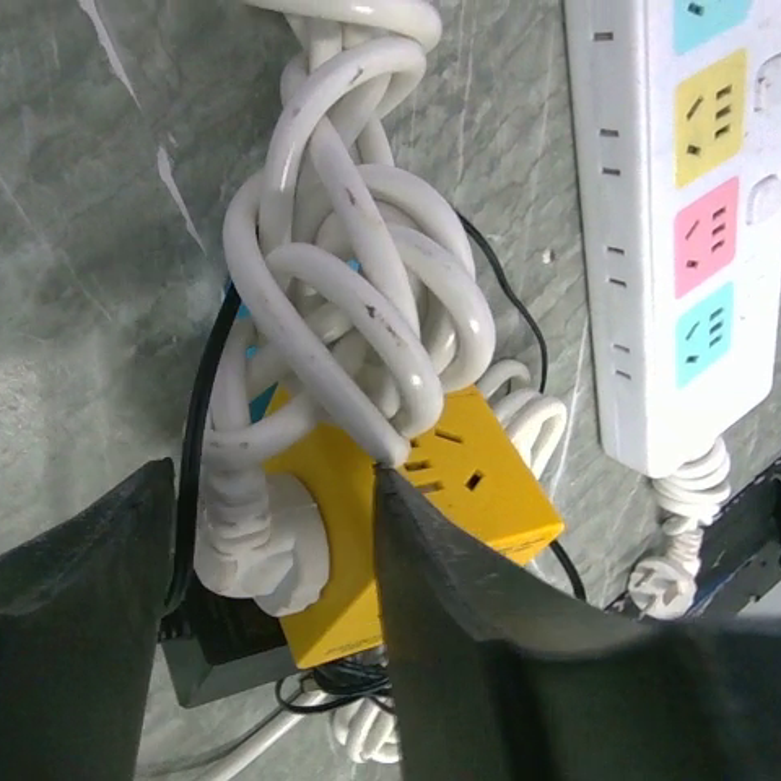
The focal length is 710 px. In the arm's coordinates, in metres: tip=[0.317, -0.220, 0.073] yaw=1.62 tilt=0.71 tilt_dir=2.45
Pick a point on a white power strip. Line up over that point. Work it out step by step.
White power strip: pixel (685, 64)
Going straight down, the gripper lands at: (172, 384)
Gap right in the picture ≈ 0.152 m
Gap up in the picture ≈ 0.087 m
Picture right, in the arm's axes = (cos(yaw), sin(yaw)) = (cos(1.62), sin(1.62)) = (-0.049, 0.999)
Picture up, in the arm's axes = (-sin(yaw), cos(yaw)) = (-0.999, -0.049)
Move = gap right × picture right + gap up × picture up = 0.152 × (-0.049, 0.999) + 0.087 × (-0.999, -0.049) = (-0.094, 0.148) m
New position = tip + move = (0.317, -0.220) + (-0.094, 0.148) = (0.223, -0.072) m
Distance to move = √((-0.094)² + 0.148²) = 0.175 m
Lined up already (within 0.02 m)? 0.175 ≥ 0.02, so no
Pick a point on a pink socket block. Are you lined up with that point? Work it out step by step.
Pink socket block: pixel (703, 223)
Going straight down, the gripper lands at: (172, 384)
Gap right in the picture ≈ 0.182 m
Gap up in the picture ≈ 0.038 m
Picture right, in the arm's axes = (cos(yaw), sin(yaw)) = (cos(1.62), sin(1.62)) = (-0.049, 0.999)
Picture up, in the arm's axes = (-sin(yaw), cos(yaw)) = (-0.999, -0.049)
Move = gap right × picture right + gap up × picture up = 0.182 × (-0.049, 0.999) + 0.038 × (-0.999, -0.049) = (-0.047, 0.180) m
New position = tip + move = (0.317, -0.220) + (-0.047, 0.180) = (0.270, -0.040) m
Distance to move = √((-0.047)² + 0.180²) = 0.186 m
Lined up (within 0.02 m)? 0.186 ≥ 0.02, so no
